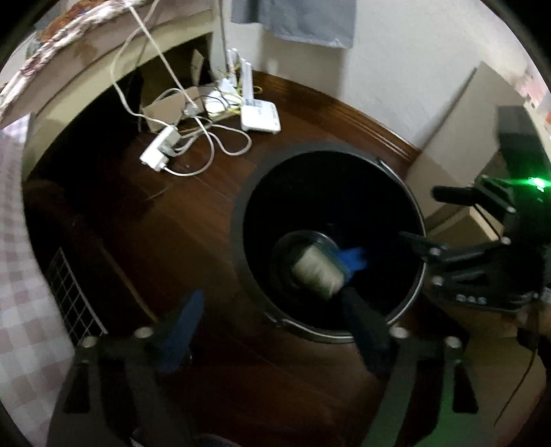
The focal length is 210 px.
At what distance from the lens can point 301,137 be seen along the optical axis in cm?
57.9

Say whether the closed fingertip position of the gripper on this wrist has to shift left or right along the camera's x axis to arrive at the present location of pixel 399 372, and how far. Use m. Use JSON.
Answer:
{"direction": "right", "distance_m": 0.045}

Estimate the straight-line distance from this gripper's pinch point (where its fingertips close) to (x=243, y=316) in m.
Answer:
0.322

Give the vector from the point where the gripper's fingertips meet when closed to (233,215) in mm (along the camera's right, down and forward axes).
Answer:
(-39, -56, 93)

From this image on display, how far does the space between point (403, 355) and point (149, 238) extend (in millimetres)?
545

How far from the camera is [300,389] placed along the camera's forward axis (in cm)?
36.0

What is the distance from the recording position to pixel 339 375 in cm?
36.9

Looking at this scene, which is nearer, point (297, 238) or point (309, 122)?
point (297, 238)

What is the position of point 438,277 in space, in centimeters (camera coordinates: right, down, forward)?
(11.5, 3.0, 10.8)

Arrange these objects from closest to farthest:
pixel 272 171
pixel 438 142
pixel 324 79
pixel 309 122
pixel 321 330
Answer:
1. pixel 321 330
2. pixel 272 171
3. pixel 438 142
4. pixel 324 79
5. pixel 309 122

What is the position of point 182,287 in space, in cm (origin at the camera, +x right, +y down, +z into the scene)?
(-19.6, 11.9, 43.3)

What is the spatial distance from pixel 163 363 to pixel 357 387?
19.06 inches

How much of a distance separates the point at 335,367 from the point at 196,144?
27.47 inches

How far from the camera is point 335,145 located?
25.4 cm

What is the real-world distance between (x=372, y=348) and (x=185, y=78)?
3.104 ft

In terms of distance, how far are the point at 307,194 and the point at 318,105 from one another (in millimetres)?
440

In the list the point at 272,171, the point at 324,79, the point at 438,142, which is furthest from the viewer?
the point at 324,79

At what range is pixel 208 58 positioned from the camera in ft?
1.920

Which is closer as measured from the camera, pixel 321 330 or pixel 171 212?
pixel 321 330

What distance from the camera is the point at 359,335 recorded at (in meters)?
0.087

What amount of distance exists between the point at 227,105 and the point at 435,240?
682 millimetres

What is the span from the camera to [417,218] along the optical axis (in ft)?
0.722

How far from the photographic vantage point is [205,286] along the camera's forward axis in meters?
0.435

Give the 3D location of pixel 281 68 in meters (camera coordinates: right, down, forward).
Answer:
(0.040, -0.566, 0.552)

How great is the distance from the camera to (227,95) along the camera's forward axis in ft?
2.013

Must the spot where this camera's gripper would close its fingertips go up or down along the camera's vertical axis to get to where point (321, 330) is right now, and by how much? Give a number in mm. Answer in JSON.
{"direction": "down", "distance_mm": 58}

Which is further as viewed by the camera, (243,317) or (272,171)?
(243,317)
